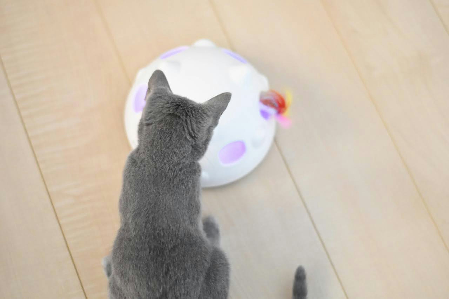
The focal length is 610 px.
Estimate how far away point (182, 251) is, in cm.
83.2
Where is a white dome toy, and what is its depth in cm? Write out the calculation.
Pixel: (204, 85)
Opposite edges: (162, 54), (263, 156)
Size in the image = √((263 − 162)² + (156 − 54)²) = 144 px
Actual size ≈ 22.0 cm
Depth = focal length × actual size ÷ size in the image = 610 × 22.0 ÷ 144 = 93.2 cm
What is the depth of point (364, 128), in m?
1.075
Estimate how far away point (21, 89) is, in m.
1.058
